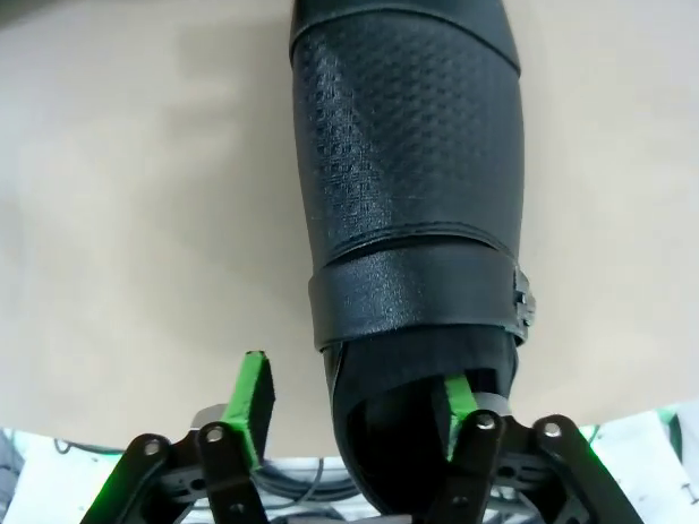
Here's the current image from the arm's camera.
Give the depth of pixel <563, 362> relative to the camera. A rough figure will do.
about 23cm
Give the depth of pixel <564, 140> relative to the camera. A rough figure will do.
about 17cm
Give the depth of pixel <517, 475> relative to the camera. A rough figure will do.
about 9cm
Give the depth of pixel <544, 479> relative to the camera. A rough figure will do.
about 8cm
